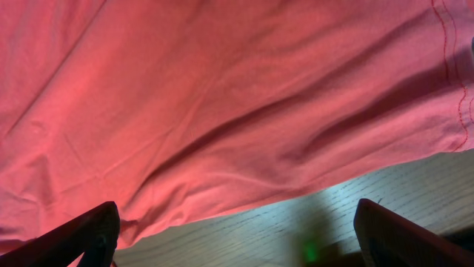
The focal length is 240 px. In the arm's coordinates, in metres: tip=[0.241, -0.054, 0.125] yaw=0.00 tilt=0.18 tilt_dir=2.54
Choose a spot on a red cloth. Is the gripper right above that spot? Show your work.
Red cloth: pixel (195, 110)
Going straight down, the gripper lands at: (257, 123)
Offset right in the picture ≈ -0.060 m
Offset up in the picture ≈ 0.010 m
Picture right, in the arm's axes = (cos(yaw), sin(yaw)) = (cos(0.00), sin(0.00)) = (1.000, 0.000)
Picture up, in the arm's axes = (-sin(yaw), cos(yaw)) = (0.000, 1.000)
Move = offset right × picture right + offset up × picture up = -0.060 × (1.000, 0.000) + 0.010 × (0.000, 1.000) = (-0.060, 0.010) m
New position = tip + move = (0.241, -0.054) + (-0.060, 0.010) = (0.181, -0.044) m
Length of the move = √((-0.060)² + 0.010²) = 0.061 m
Lined up (within 0.02 m)? 0.061 ≥ 0.02, so no
